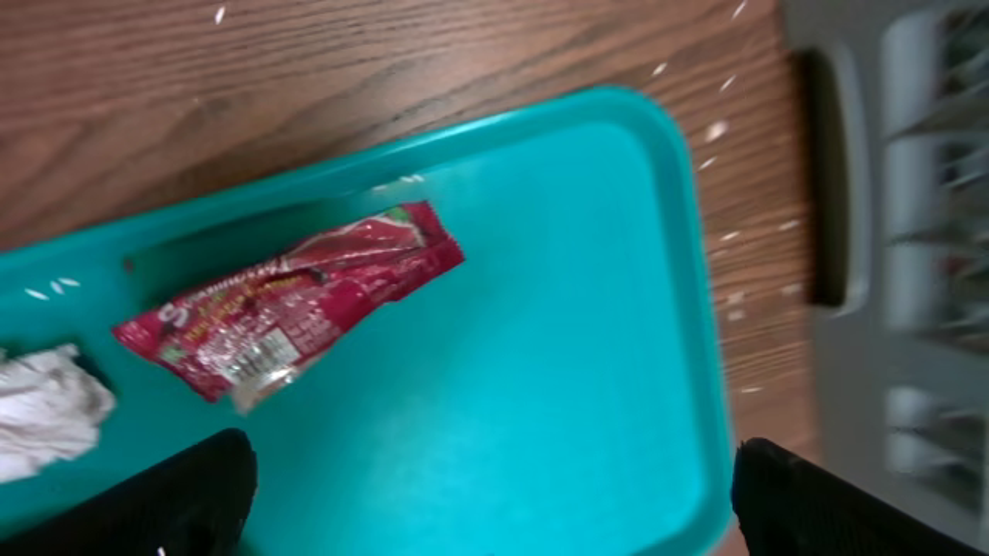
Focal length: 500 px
How much approach distance remains between the fingertips and the red wrapper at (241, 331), in inches? Digits only.
4.4
How far in front of the tool tip does the teal tray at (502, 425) sit along the gripper's pointing direction, ignoring sideways offset, in inches? Digits only.
5.7
if the hand moves 6 inches straight ahead, does it still fall short of the white napkin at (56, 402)
nope
Side offset from my fingertips to the white napkin, in inches?
left by 6.8
